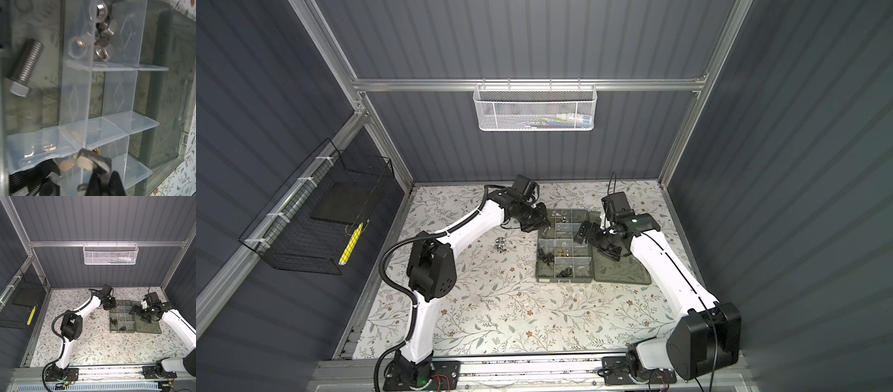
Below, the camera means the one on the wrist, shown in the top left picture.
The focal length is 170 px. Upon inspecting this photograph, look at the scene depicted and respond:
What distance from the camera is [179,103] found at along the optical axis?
0.362m

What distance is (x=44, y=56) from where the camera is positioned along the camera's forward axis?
175 millimetres

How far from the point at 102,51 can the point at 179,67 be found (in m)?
0.212

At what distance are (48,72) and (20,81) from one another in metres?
0.038

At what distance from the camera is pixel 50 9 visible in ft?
0.543

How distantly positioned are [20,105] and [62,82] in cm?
4.8

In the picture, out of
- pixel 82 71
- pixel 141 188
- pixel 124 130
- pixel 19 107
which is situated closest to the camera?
pixel 82 71

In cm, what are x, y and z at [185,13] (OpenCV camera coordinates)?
(16.9, -15.2, 30.3)

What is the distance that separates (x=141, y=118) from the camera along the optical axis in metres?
0.242

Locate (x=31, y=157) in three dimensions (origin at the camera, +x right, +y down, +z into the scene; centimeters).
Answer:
(-5.5, 4.6, 14.3)

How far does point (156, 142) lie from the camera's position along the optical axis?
13.79 inches

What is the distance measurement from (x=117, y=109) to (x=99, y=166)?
0.121 m

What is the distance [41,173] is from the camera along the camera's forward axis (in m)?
0.188

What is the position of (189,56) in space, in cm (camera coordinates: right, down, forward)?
(19.7, -8.3, 34.4)

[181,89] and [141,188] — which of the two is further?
[181,89]

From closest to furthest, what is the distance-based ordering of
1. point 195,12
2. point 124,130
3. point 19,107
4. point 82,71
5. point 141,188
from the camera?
point 82,71 < point 19,107 < point 124,130 < point 141,188 < point 195,12

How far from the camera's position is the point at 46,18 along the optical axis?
0.165 metres

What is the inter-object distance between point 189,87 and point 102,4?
0.286 m

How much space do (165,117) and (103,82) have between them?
185 millimetres

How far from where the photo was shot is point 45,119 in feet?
0.633

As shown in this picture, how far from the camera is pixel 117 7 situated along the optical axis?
0.193 meters

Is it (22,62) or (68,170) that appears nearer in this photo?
(22,62)

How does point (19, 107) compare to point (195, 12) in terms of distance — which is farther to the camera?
point (195, 12)
